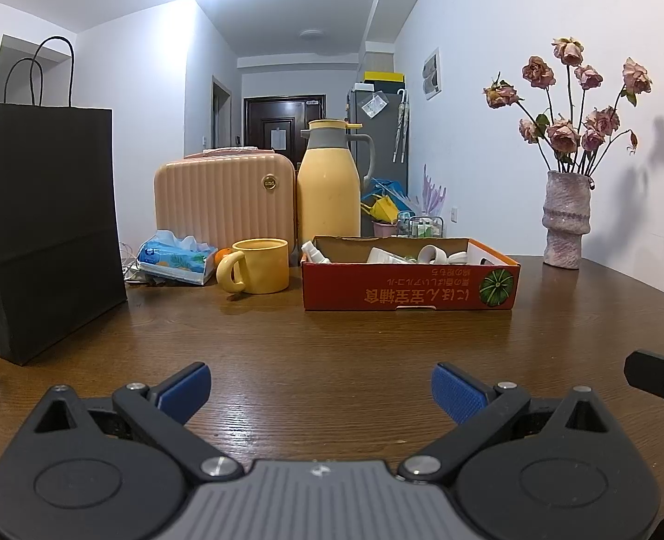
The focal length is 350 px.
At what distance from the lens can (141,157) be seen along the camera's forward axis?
2570mm

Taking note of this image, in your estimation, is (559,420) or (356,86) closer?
(559,420)

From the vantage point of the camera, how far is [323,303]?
19.09 inches

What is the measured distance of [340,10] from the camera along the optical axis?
2.823 metres

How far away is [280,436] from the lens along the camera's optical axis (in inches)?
9.49

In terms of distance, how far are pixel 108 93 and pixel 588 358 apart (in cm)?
356.7

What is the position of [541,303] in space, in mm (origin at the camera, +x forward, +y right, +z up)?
(503, 351, -54)

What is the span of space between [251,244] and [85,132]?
1.142 feet

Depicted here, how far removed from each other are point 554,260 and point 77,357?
973 mm

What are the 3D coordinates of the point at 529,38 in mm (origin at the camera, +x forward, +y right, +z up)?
(993, 800, 931)

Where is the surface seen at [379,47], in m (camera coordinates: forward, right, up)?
(3.370, 0.557, 2.545)

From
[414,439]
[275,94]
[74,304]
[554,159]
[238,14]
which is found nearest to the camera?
[414,439]

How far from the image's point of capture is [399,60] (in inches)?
122.48

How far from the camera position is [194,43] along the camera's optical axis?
2.511 metres

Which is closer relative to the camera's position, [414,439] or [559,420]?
[559,420]

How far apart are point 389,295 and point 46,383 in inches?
17.73

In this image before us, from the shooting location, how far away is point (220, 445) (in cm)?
22.6

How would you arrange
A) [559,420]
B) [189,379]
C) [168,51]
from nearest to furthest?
[559,420]
[189,379]
[168,51]

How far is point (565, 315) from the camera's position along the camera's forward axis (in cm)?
45.4

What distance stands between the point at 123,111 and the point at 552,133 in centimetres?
317.1

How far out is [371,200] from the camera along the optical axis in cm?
305.9

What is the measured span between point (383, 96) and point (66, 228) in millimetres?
3162

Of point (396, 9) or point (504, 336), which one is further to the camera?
point (396, 9)
